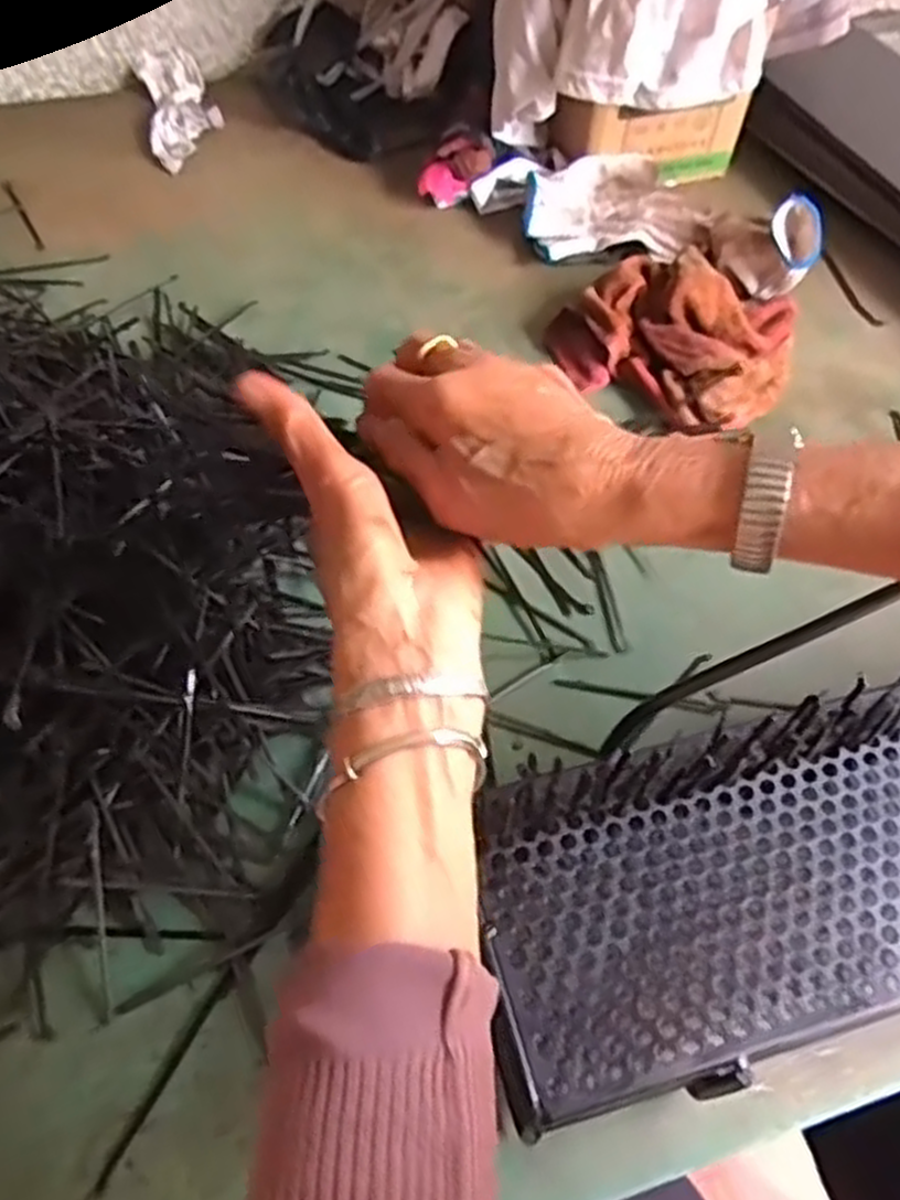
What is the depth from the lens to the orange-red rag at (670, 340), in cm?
70.7
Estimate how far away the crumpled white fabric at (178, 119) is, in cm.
87.1
